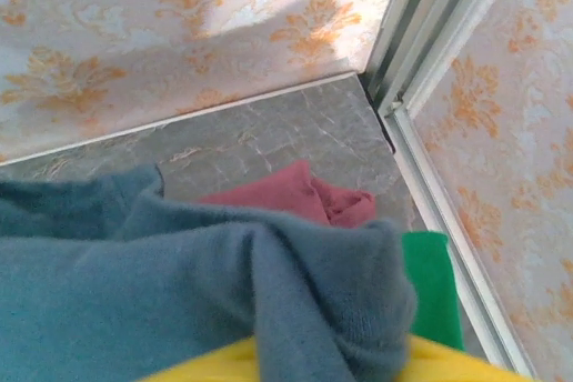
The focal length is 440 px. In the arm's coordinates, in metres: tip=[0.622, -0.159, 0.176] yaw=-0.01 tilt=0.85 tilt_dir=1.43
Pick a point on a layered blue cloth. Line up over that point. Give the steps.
Layered blue cloth: pixel (110, 282)
Where the gripper would land: (337, 352)
Error right in the image ~ -0.061 m
Error up in the image ~ 0.019 m
Image right, in the arm's axes = (cos(yaw), sin(yaw)) = (cos(-0.01), sin(-0.01)) = (1.000, -0.010)
Image up, in the arm's axes = (-sin(yaw), cos(yaw)) = (0.010, 1.000)
Move = error right * image right + error up * image up = -0.061 * (1.000, -0.010) + 0.019 * (0.010, 1.000) = (-0.061, 0.020) m
Target = tip + move = (0.622, -0.159) + (-0.061, 0.020) = (0.561, -0.139) m
Distance to move = sqrt((-0.061)**2 + 0.020**2) = 0.064 m
Already lined up (within 0.02 m)? 0.064 >= 0.02, so no
